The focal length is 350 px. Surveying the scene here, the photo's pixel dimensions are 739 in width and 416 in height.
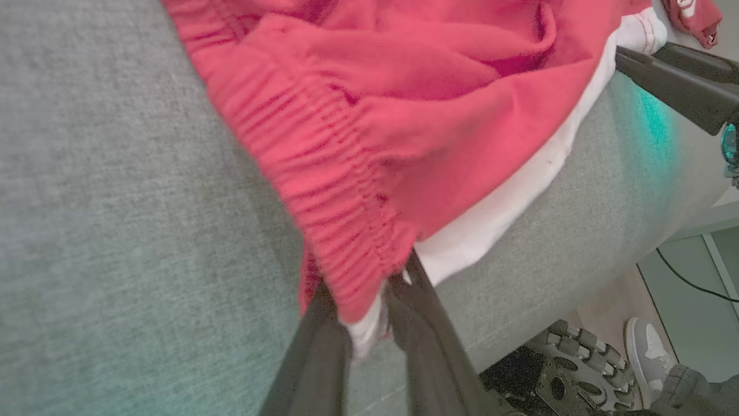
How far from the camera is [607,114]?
0.220 meters

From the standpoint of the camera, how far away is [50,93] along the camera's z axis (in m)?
0.081

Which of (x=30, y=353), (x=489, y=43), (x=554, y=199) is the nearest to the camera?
(x=30, y=353)

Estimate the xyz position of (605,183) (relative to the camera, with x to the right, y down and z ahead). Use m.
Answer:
(0.143, -0.015, 0.210)

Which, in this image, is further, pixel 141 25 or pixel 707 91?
pixel 707 91

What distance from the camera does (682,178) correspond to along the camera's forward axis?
0.299 metres

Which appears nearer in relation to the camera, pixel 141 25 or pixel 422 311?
pixel 422 311

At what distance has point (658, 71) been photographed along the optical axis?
19.9 centimetres

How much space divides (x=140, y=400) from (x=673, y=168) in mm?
379

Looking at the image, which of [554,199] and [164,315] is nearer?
[164,315]

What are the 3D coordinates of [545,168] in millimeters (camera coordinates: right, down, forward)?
(79, -18, 158)

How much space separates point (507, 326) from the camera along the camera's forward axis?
0.576 ft

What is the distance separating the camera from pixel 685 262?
967mm

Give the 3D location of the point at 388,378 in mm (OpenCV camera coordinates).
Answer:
(7, 64, 130)

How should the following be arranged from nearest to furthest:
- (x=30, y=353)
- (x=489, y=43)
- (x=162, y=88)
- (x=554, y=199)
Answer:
(x=30, y=353) → (x=162, y=88) → (x=489, y=43) → (x=554, y=199)

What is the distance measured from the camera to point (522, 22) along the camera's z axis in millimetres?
153

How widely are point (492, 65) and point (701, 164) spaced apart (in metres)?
0.346

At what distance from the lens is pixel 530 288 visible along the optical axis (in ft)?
0.589

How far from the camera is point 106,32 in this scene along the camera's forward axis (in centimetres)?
8.9

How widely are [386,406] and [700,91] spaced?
23.5 cm

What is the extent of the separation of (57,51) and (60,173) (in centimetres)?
3.1

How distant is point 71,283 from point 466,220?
120 millimetres

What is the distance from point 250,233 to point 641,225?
277 millimetres
